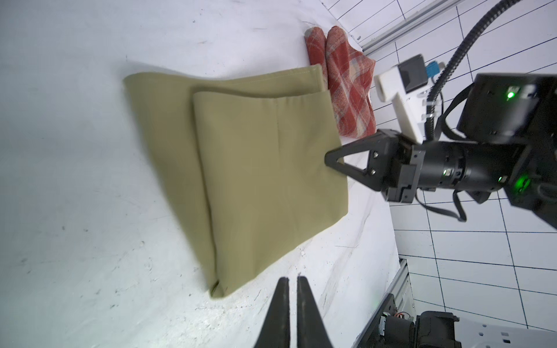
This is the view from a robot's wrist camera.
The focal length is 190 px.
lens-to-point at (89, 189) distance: 141 millimeters.
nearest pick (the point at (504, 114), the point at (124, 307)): The point at (124, 307).
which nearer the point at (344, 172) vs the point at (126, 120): The point at (126, 120).
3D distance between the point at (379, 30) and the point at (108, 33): 759 millimeters.
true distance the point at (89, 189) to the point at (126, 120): 58 millimeters.
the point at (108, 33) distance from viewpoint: 162 millimeters.
